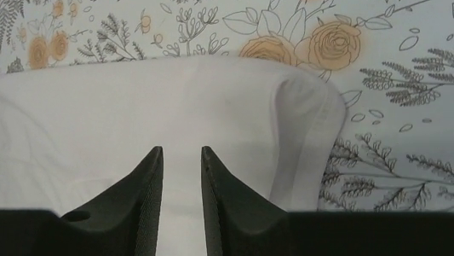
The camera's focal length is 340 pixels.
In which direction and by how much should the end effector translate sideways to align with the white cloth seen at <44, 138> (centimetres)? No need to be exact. left: 15cm
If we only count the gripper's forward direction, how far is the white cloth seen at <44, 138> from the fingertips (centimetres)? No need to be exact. ~12cm
